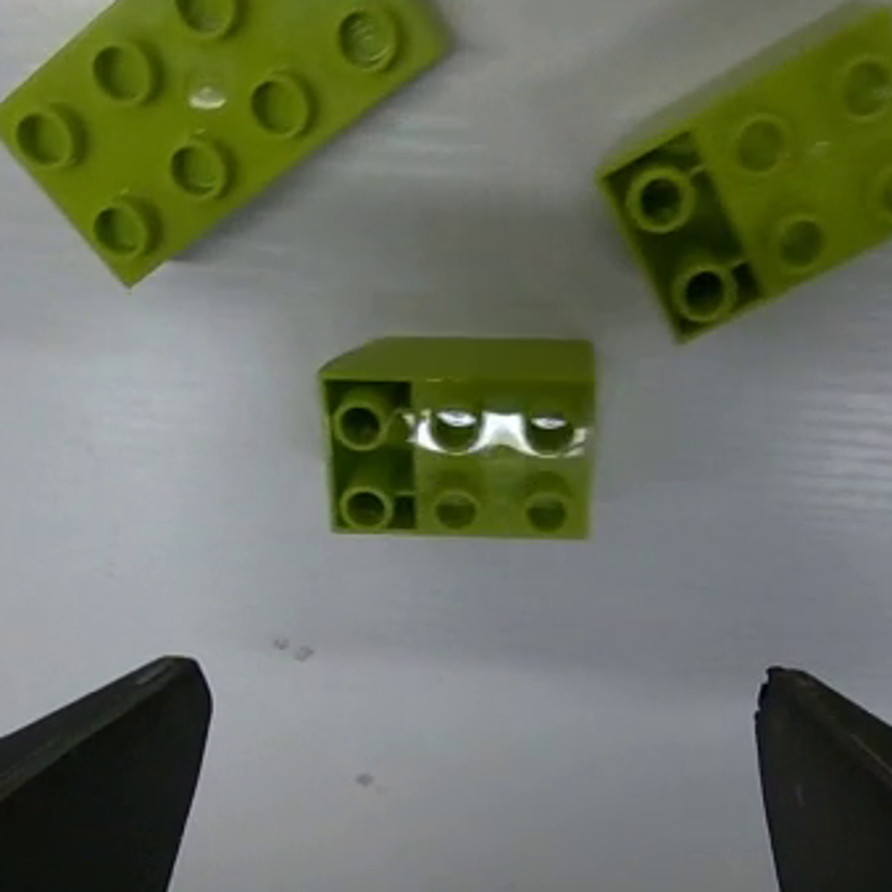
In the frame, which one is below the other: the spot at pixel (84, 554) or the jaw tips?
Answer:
the jaw tips
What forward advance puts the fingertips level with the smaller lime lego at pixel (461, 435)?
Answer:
approximately 0.049 m
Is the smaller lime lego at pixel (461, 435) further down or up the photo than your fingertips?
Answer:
up
